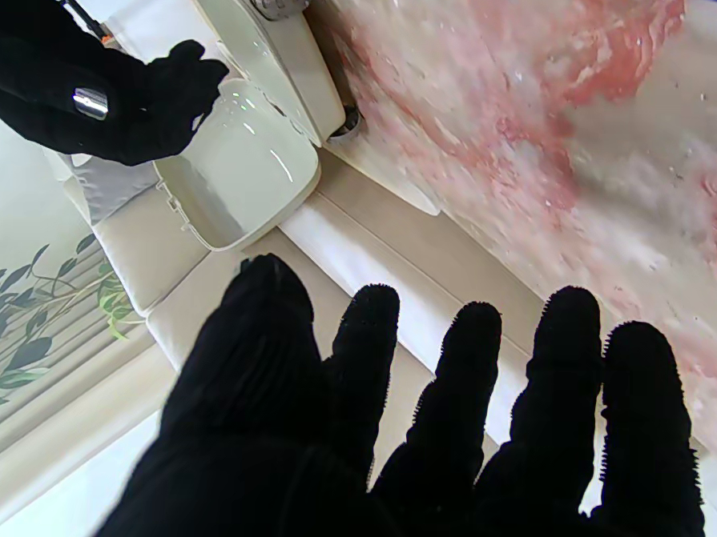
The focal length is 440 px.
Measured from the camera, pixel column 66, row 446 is 53.8 centimetres away.
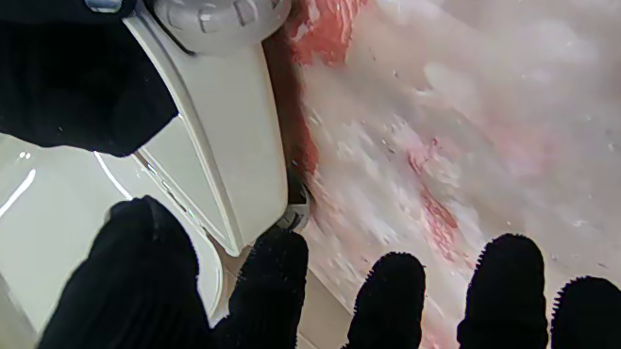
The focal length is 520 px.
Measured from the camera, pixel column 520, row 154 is 17.8 centimetres away.
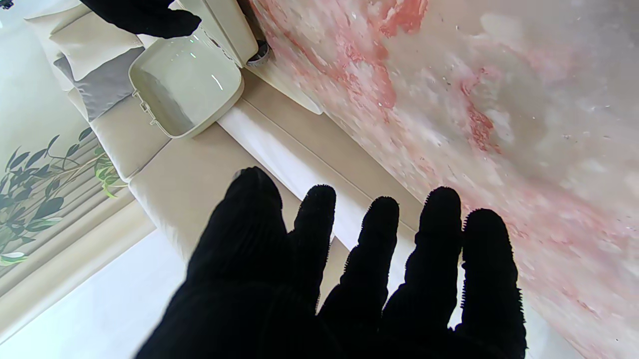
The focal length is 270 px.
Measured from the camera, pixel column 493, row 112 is 19.1 centimetres away.
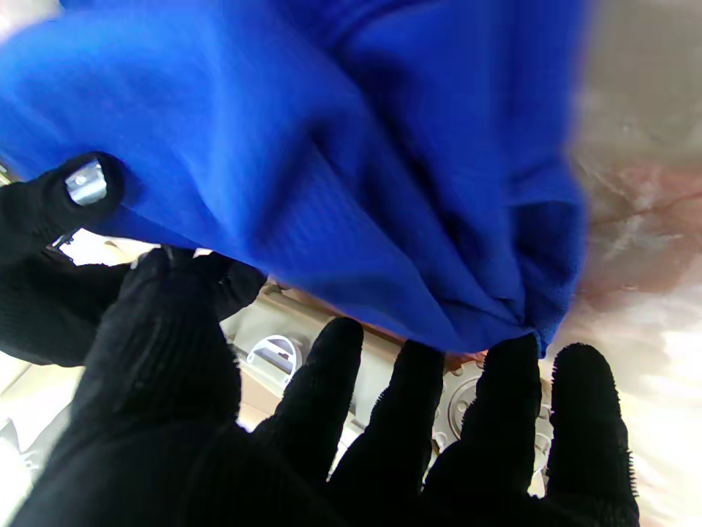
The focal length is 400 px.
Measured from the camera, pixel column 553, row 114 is 8.3 centimetres away.
